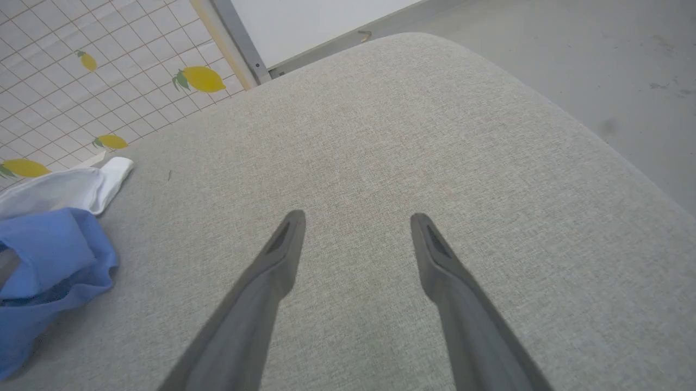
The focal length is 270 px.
Say the depth of point (327, 224). Answer: 19.0 centimetres
What distance is point (70, 53) from the camera at? Answer: 58.6 centimetres
Which has the larger depth value, point (172, 234) or point (605, 277)? Answer: Point (172, 234)
Tell me the distance from the viewpoint to point (155, 66). Answer: 66.9 centimetres
How far back from the lens is point (571, 302)? Answer: 14.1 centimetres
